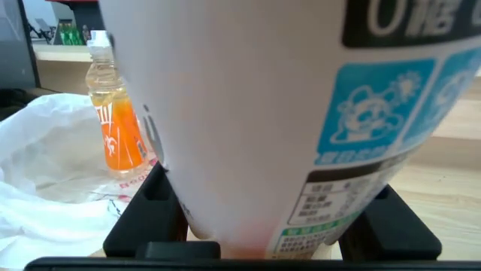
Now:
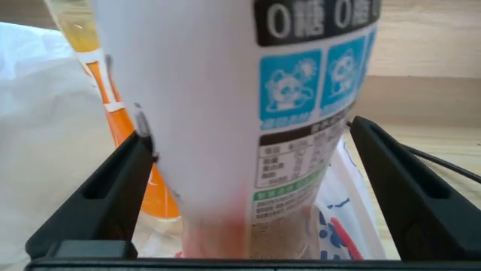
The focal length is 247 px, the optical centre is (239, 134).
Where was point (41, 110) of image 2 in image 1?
[77, 124]
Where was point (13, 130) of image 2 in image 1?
[65, 131]
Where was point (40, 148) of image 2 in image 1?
[73, 140]
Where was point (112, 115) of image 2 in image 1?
[102, 126]
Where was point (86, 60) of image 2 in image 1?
[97, 108]
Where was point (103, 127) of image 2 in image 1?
[100, 133]
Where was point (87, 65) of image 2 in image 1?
[97, 109]
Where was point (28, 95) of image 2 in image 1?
[74, 118]
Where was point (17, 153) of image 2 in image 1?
[65, 141]
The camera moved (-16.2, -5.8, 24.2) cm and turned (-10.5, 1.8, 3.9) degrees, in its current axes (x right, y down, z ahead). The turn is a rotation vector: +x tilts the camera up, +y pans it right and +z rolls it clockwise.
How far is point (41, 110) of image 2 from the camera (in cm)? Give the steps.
Match in image 1: (77, 124)
Lens distortion: small
With the camera's turn undone = (77, 124) rotated by (10.5, -1.8, -3.9) degrees = (60, 89)
Shift in y = 89 - 110 = -21 px
Pixels from centre = 89 - 134 = -45 px
Depth = (focal length × move down - pixels from centre × move ahead) / shift = (247 × (-5.8) - (-45) × 24.2) / (-21) = (-1432.6 - (-1089)) / (-21) = -343.6 / (-21) = 16.4 cm
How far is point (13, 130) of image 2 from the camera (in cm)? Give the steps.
Match in image 1: (65, 131)
Lens distortion: small
With the camera's turn undone = (65, 131) rotated by (10.5, -1.8, -3.9) degrees = (49, 97)
Shift in x = 49 - 13 = 36 px
Pixels from centre = 49 - 239 = -190 px
Depth = (focal length × move right - pixels from centre × move ahead) / shift = (247 × (-16.2) - (-190) × 24.2) / 36 = (-4001.4 - (-4598)) / 36 = 596.6 / 36 = 16.6 cm
